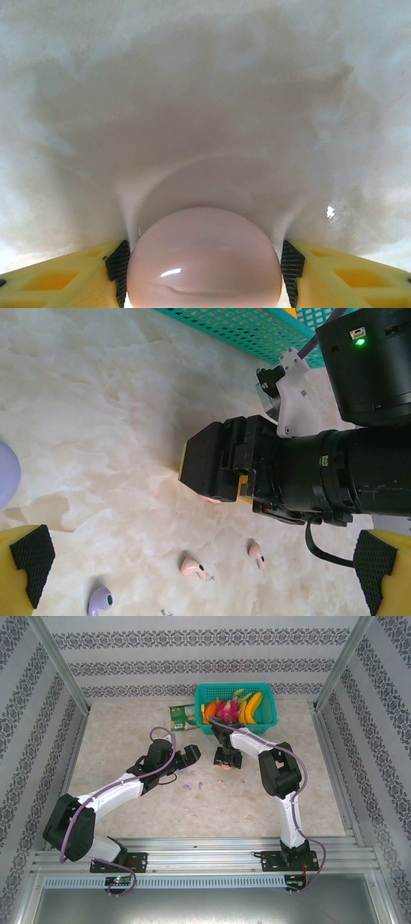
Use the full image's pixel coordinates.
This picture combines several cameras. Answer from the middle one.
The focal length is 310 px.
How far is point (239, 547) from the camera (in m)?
0.324
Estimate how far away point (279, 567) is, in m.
0.362
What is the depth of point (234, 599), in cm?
30.3
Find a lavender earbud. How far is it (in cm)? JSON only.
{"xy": [99, 600], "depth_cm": 20.7}
